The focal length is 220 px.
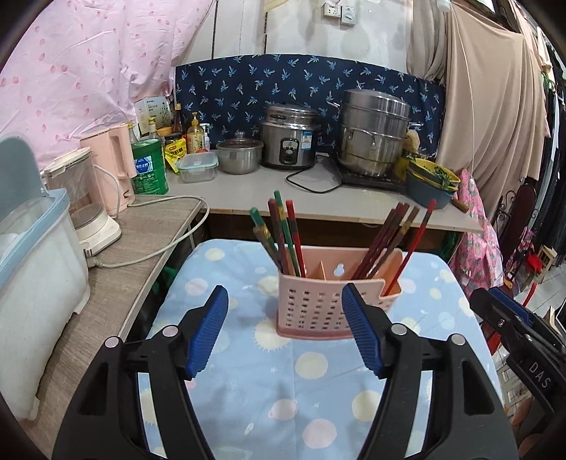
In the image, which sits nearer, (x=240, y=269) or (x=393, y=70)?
(x=240, y=269)

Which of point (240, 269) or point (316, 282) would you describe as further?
point (240, 269)

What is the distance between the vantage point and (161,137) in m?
0.782

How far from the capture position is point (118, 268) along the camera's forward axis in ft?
1.096

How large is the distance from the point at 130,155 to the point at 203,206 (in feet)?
0.872

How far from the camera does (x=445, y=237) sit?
31.27 inches

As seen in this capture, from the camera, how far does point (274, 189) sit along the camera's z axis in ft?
2.347

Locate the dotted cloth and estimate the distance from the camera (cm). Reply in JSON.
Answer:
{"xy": [283, 389], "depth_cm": 25.2}

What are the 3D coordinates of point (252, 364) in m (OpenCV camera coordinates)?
(-0.048, 0.207, 0.284)

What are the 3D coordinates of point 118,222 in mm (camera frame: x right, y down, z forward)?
(-441, -19, 459)

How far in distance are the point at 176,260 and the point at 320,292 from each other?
431mm

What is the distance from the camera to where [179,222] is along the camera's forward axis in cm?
47.8

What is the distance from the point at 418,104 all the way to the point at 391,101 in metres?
0.468

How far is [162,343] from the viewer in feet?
0.207

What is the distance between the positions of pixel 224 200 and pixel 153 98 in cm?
69.6

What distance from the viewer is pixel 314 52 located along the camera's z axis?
851 mm

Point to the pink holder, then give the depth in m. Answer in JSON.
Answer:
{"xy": [315, 304], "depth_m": 0.279}

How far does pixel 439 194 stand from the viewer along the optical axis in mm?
642

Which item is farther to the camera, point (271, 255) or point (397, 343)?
point (271, 255)
